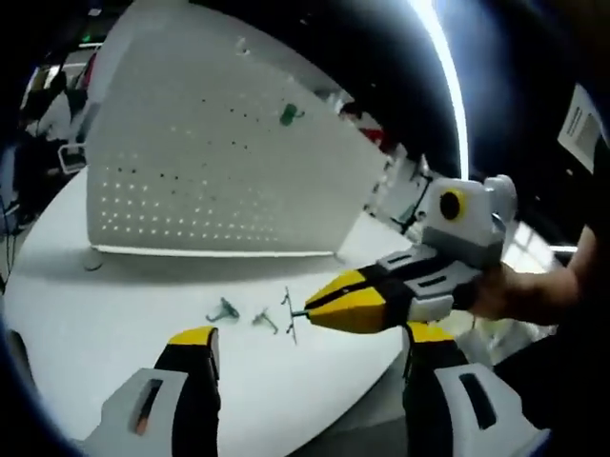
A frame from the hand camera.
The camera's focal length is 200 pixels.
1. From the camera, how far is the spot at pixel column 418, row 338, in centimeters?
8.1 cm
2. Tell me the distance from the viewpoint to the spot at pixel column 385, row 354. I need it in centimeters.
33.5 cm
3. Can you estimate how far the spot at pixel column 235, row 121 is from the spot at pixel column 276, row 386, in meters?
0.395 m
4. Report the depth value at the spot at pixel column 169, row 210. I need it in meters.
0.286 m
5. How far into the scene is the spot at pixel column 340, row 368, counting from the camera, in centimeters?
27.1 cm
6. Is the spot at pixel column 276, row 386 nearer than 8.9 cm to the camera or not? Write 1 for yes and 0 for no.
0
